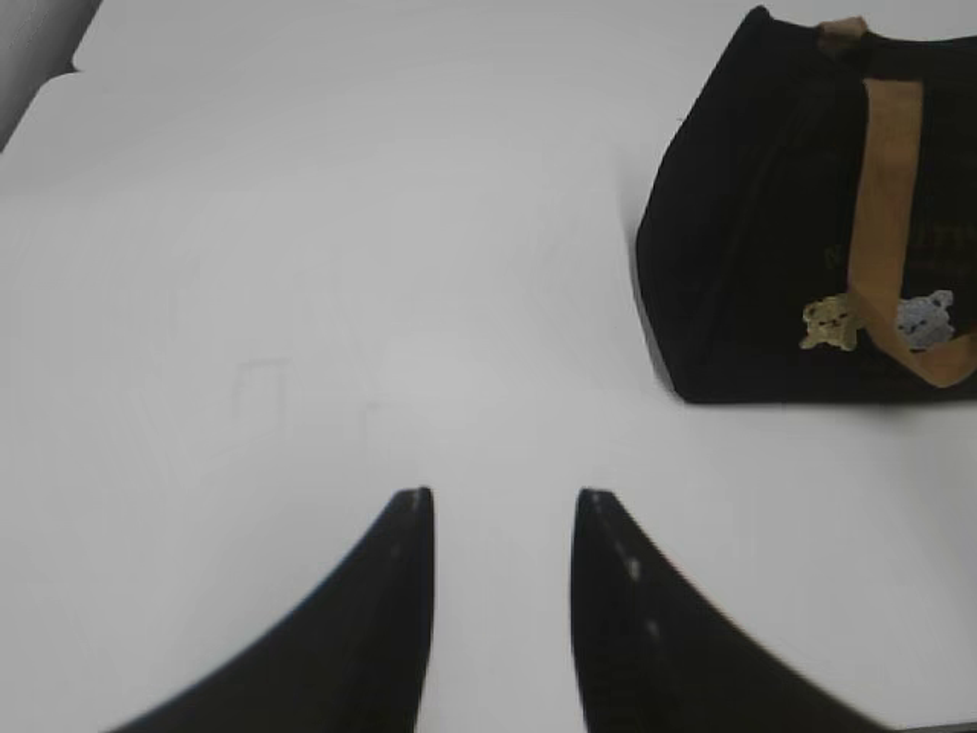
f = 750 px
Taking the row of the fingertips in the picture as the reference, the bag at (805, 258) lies above it.
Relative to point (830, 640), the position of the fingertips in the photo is higher.
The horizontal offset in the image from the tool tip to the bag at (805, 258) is 0.15 metres to the right.
